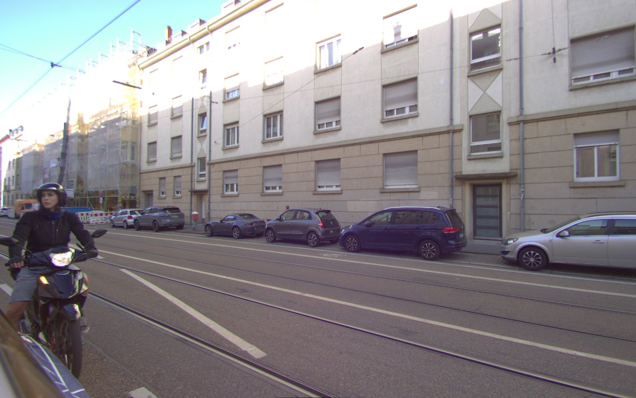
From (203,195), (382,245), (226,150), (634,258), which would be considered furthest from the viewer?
(203,195)

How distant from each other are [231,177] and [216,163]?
5.88 ft

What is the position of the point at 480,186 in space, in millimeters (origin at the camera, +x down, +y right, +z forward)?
(-457, 6822, 13481)

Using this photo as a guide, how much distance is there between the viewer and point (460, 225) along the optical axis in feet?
33.2

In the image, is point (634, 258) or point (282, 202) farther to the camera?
point (282, 202)

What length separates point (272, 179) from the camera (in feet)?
67.3

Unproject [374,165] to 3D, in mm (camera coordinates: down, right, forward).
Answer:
(-1526, 2959, 15952)

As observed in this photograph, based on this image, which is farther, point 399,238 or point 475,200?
point 475,200

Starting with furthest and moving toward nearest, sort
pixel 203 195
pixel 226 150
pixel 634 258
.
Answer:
pixel 203 195
pixel 226 150
pixel 634 258

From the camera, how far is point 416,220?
1056 cm

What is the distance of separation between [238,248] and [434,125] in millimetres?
9551

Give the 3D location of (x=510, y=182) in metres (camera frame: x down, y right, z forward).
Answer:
(-0.54, 7.42, 12.39)

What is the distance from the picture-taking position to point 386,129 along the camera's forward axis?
15570mm

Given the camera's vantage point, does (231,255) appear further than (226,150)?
No

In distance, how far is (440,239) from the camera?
10007mm

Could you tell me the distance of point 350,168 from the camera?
16773mm

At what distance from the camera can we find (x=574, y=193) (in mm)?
11221

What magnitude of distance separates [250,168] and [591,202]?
56.1 ft

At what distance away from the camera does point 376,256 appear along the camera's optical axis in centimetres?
1115

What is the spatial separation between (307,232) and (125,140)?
85.9ft

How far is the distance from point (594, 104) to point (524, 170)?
2.76m

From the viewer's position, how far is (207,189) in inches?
960

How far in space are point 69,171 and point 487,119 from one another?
42.8 meters
